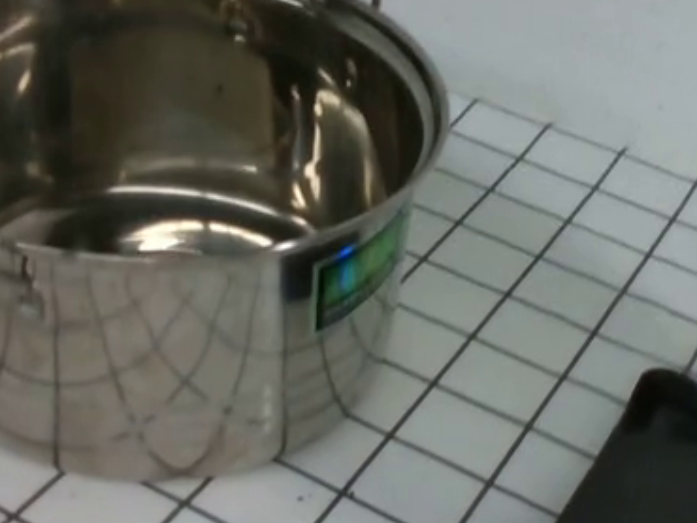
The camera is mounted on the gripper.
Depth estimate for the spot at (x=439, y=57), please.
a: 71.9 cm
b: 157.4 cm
a
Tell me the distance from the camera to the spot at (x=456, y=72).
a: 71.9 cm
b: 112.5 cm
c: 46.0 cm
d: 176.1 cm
a
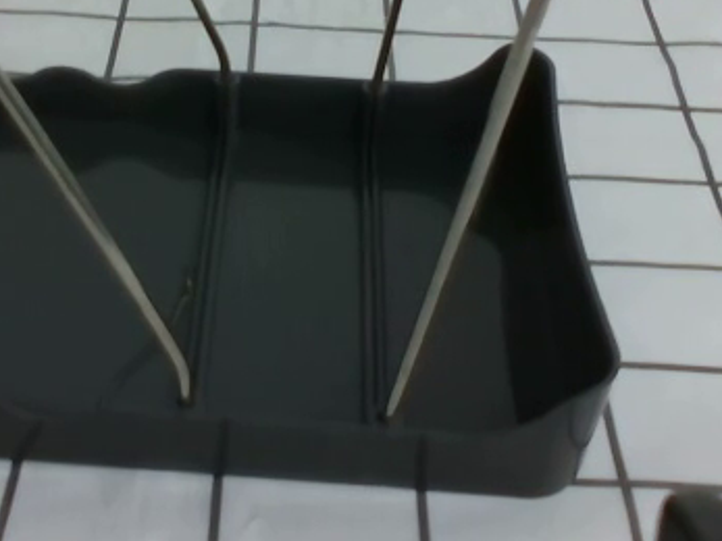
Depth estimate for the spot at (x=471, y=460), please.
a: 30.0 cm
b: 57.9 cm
a
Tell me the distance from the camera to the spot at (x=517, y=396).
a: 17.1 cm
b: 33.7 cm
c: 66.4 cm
b
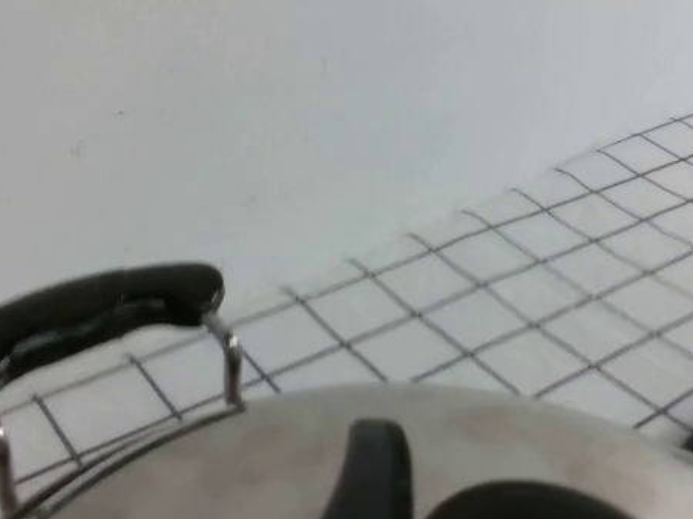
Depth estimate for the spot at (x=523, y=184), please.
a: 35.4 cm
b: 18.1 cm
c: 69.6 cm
c
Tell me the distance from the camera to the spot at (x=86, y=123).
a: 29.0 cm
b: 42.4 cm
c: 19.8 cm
b
